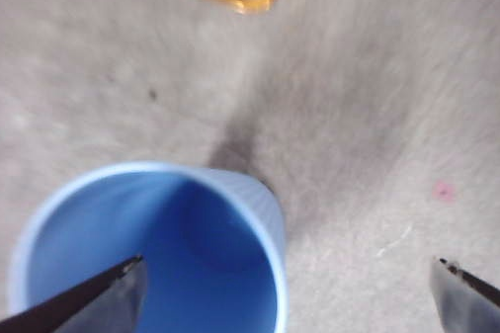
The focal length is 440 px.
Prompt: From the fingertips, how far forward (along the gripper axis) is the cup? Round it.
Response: Roughly 4 inches

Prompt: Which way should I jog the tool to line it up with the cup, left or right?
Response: Left

